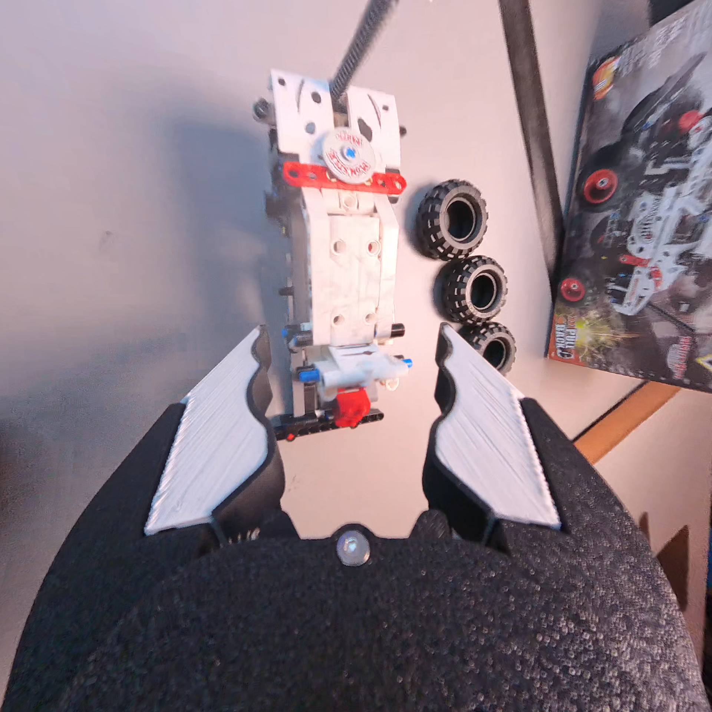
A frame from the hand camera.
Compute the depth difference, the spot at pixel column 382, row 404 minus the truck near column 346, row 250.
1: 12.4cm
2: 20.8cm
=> 1
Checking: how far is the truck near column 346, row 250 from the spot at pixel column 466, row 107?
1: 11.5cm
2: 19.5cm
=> 2
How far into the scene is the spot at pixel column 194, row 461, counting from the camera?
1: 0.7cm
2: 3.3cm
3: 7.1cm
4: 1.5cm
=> 3
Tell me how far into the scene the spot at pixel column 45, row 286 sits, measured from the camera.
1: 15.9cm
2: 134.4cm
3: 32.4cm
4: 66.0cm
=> 1
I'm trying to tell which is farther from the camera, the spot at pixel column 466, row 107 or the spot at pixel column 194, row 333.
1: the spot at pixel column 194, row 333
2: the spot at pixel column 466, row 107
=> 2
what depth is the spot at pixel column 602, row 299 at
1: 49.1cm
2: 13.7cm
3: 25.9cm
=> 3
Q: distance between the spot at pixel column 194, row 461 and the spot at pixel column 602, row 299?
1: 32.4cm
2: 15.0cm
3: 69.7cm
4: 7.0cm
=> 1
